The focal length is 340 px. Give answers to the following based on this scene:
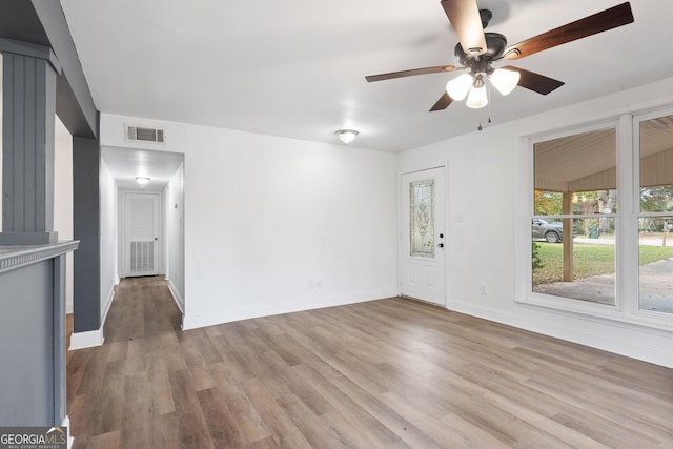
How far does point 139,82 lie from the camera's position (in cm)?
296

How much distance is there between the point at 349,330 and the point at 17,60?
11.6 ft

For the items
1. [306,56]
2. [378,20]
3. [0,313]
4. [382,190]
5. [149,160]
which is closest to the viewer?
[0,313]

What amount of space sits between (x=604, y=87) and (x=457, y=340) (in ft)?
9.11

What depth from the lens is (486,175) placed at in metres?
4.50

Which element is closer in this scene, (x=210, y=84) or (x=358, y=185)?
(x=210, y=84)

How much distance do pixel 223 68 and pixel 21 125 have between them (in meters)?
1.44

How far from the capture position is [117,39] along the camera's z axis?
2279 millimetres

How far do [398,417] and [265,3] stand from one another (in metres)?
2.63

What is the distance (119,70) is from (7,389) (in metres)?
2.44

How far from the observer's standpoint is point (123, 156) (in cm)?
445

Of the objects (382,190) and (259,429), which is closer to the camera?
(259,429)

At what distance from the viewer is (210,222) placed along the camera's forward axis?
4.30m

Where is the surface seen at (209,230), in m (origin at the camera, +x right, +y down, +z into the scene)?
(-1.58, 0.08, 4.29)

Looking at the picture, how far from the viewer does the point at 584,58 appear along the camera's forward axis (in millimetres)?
2600

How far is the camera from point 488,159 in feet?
14.7

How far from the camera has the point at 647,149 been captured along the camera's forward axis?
126 inches

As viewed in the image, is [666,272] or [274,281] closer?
[666,272]

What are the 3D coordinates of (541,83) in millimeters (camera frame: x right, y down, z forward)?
(1319, -908, 2217)

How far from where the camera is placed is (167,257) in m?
7.32

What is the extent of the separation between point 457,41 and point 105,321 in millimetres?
5063

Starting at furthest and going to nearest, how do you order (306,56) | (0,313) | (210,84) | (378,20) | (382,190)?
(382,190) > (210,84) > (306,56) > (378,20) > (0,313)

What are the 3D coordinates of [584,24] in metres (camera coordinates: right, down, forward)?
(1.17, -0.95, 1.63)
